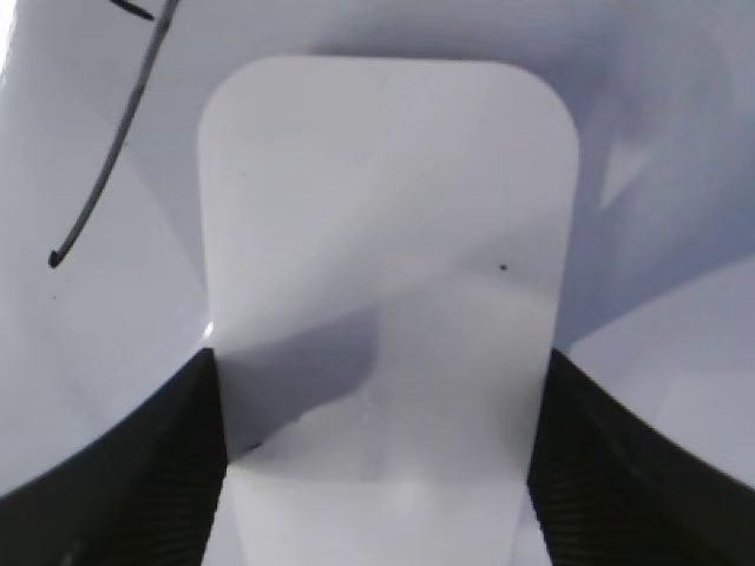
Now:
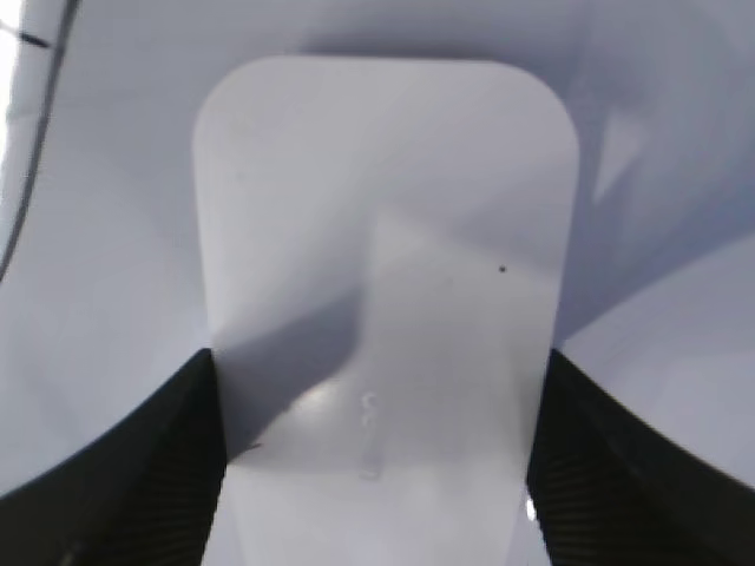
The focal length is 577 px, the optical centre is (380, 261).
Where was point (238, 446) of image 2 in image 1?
moved
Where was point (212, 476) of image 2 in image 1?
on the gripper
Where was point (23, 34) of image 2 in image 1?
out of view
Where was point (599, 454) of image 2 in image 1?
on the gripper
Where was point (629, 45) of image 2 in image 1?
out of view
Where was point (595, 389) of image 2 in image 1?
on the gripper
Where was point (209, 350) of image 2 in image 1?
on the gripper
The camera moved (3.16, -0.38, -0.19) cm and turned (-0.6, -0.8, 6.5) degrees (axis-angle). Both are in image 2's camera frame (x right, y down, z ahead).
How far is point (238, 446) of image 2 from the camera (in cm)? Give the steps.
Match in image 1: it moved, so can't triangulate
Depth by eye ~ 11.8 cm
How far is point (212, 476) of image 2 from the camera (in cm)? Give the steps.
Match in image 1: it moves with the camera, so can't triangulate
Depth by eye ~ 10.4 cm
